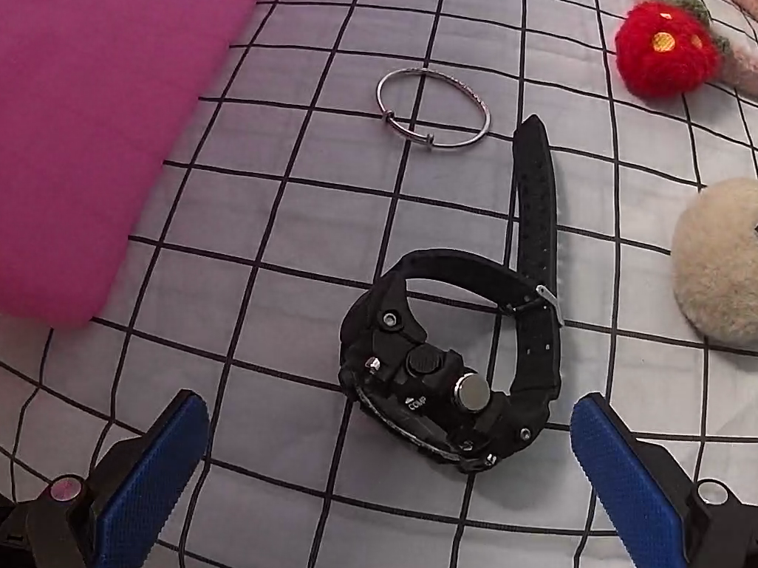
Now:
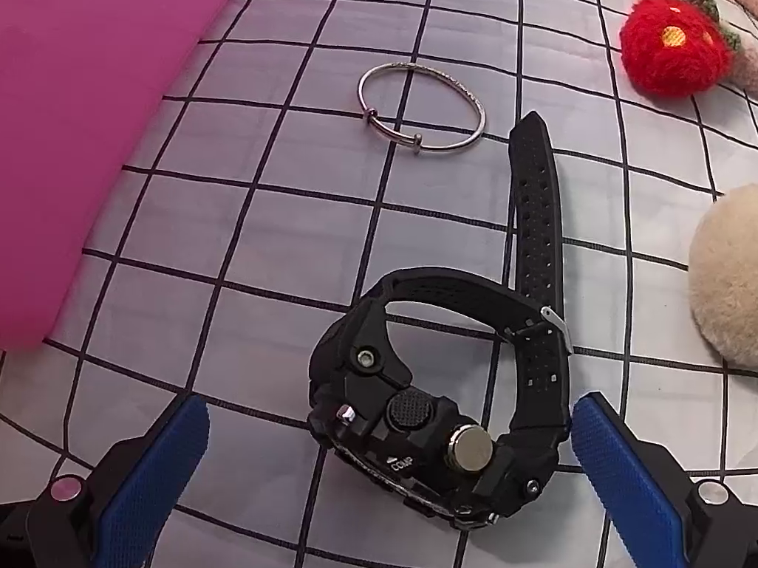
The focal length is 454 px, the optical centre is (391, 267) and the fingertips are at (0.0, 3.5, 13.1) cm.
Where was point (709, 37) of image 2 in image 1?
[698, 41]
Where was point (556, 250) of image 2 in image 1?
[552, 236]
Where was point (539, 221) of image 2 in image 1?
[537, 210]
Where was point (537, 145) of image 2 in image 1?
[537, 144]
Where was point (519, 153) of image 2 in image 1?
[521, 150]
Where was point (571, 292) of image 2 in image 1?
[564, 273]
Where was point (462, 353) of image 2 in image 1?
[469, 324]
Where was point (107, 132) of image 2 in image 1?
[145, 130]
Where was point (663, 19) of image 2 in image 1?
[654, 25]
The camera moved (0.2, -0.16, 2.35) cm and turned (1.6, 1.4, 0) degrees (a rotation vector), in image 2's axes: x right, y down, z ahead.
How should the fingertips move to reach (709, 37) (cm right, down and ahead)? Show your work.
Same point in image 1: (698, 41)
Lens distortion: too large to triangulate
Depth ≈ 15.8 cm
Right of the camera ≈ 15.4 cm
Down from the camera ≈ -11.1 cm
Offset = (right, down, depth) - fingertips = (15.4, -11.1, 15.8) - (0.0, 3.5, 13.1) = (15.4, -14.6, 2.7) cm
If I closed now, would that point be between the fingertips? no
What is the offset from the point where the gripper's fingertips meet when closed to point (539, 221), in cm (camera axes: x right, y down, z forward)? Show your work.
Same point in image 1: (537, 210)
Lens distortion: too large to triangulate
Depth ≈ 14.4 cm
Right of the camera ≈ 4.9 cm
Down from the camera ≈ -1.5 cm
Offset = (right, down, depth) - fingertips = (4.9, -1.5, 14.4) - (0.0, 3.5, 13.1) = (4.9, -5.0, 1.3) cm
If I closed now, would that point be between the fingertips? no
